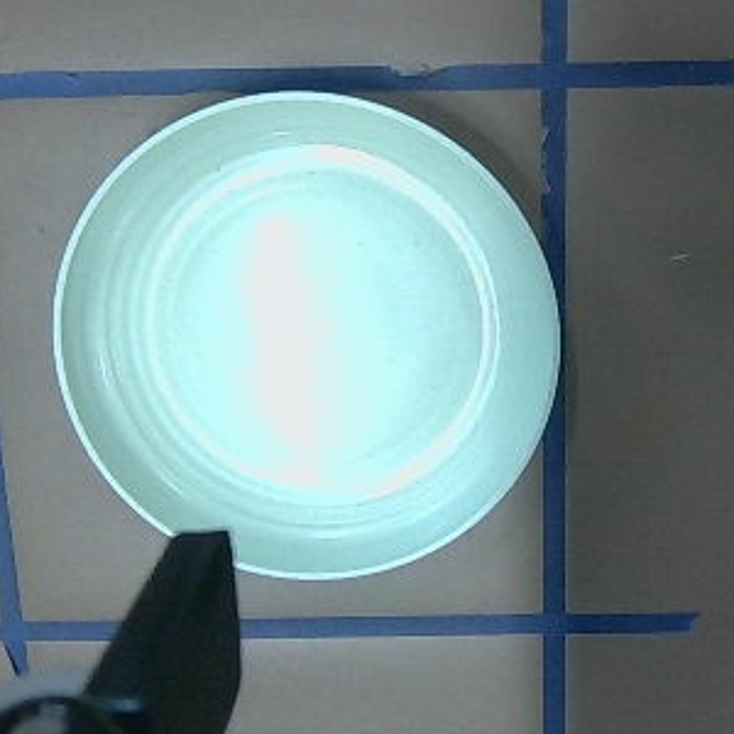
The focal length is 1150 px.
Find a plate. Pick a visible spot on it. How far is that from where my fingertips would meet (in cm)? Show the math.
Where the fingertips would meet: pixel (576, 562), depth: about 15.9 cm
Plate: pixel (309, 336), depth: about 46.7 cm
Forward = object depth - fingertip depth = 46.7 - 15.9 = 30.8 cm
Right of the fingertips: about -8.7 cm
Down from the fingertips: about -1.7 cm
Straight-line distance = sqrt(forward^2 + right^2 + down^2) = sqrt(30.8^2 + (-8.7)^2 + (-1.7)^2) = 32.1 cm
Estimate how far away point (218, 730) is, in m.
0.137
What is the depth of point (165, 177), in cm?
44.3
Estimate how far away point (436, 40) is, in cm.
44.5
